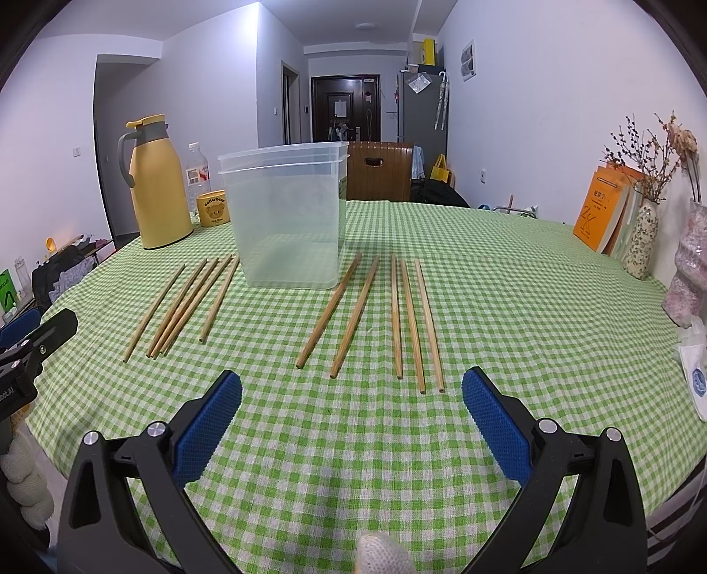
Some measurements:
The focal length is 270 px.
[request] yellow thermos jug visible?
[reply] Yes.
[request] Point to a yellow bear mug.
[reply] (212,208)
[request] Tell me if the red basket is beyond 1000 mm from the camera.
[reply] I can't answer that: there isn't a red basket in the photo.
